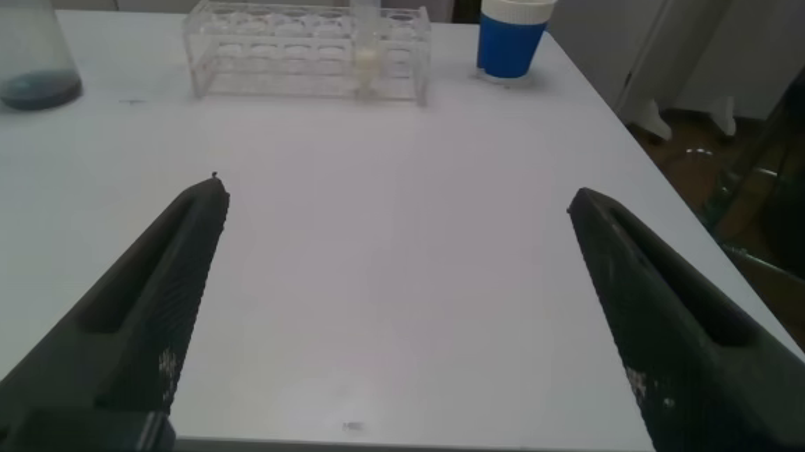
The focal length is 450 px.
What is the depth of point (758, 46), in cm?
157.4
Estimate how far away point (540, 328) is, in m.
0.265
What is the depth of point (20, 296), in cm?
27.3
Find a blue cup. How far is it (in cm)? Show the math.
Position in the image: (518, 2)
Opposite edges: (480, 28), (541, 34)
Size in pixels = sqrt((541 - 480)**2 + (34 - 28)**2) = 61 px
Real size ~ 6.3 cm
Depth = focal length * real size / size in pixels = 450 * 6.3 / 61 = 46.5 cm
